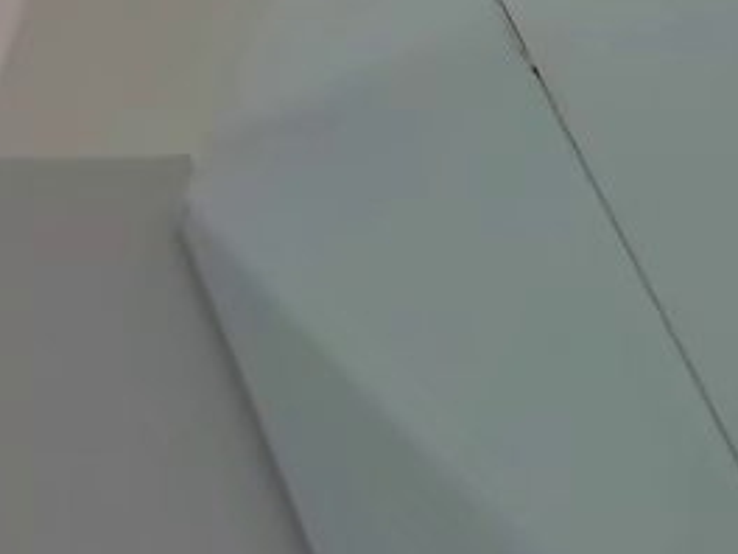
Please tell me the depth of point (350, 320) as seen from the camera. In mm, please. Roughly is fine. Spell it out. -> One thousand one hundred millimetres.
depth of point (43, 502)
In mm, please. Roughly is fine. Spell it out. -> One thousand one hundred twelve millimetres.
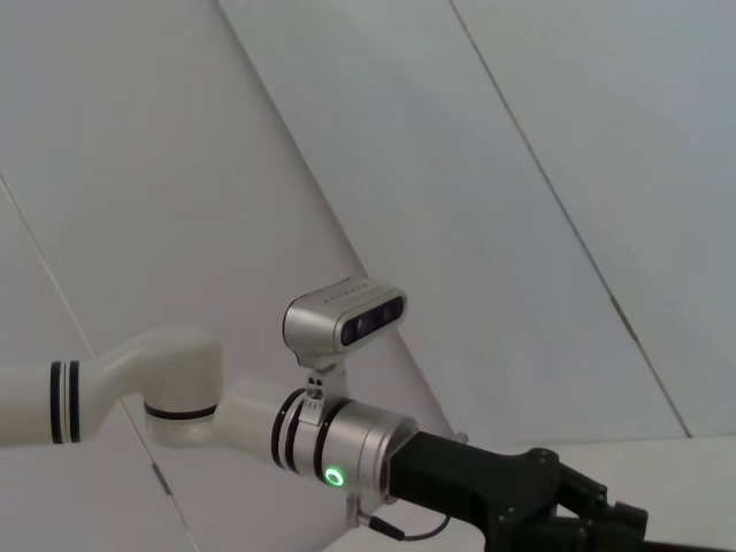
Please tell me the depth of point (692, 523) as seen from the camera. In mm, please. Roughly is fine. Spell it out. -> Six hundred thirty-three millimetres.
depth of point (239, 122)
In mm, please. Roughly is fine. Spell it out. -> One thousand sixteen millimetres.
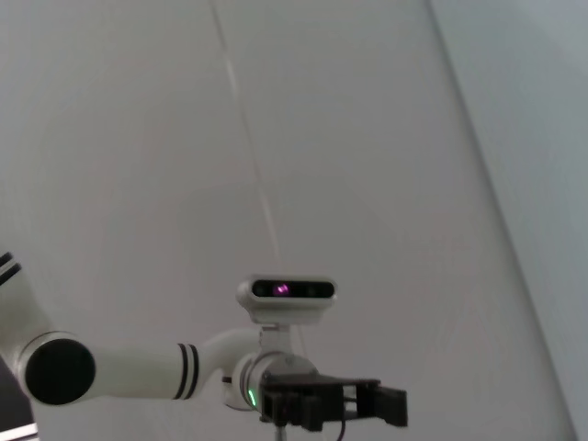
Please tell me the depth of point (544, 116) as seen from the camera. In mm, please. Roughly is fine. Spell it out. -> Eight hundred four millimetres.
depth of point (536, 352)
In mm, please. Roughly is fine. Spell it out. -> Nine hundred thirty-three millimetres.
